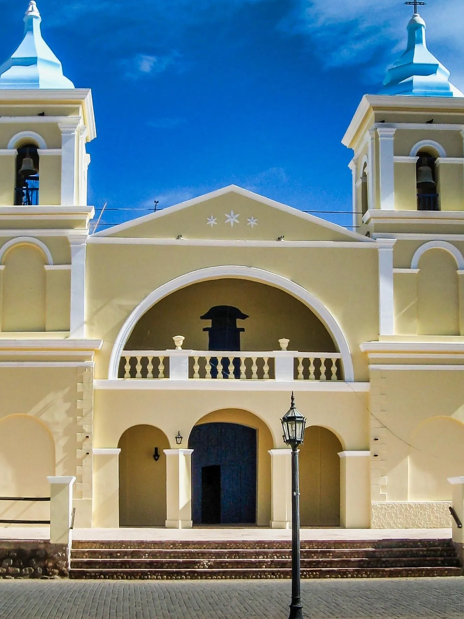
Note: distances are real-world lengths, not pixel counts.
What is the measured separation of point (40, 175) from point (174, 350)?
4.92 m

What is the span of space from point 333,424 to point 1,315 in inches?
296

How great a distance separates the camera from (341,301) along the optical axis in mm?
22260

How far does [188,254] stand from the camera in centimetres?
2204

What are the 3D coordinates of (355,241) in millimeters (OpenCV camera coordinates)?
(2768, -1523, 22508)

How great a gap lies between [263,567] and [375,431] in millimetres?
5232

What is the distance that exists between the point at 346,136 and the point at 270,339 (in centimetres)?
565

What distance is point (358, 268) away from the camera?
22.4 metres

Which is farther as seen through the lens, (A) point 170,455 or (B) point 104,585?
(A) point 170,455

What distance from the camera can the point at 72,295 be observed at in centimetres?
2151

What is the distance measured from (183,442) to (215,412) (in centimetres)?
148

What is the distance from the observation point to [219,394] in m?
21.4

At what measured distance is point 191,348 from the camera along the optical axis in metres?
23.5

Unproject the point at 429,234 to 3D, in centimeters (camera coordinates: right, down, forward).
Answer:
(443, -168, 2251)

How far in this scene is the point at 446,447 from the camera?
71.3 feet

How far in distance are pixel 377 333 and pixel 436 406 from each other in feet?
6.75

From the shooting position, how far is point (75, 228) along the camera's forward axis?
71.3 feet

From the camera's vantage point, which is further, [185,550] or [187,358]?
[187,358]

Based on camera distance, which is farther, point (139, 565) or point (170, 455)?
point (170, 455)

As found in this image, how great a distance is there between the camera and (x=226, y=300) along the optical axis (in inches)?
939

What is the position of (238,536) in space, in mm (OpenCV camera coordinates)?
(118, 4340, 19146)
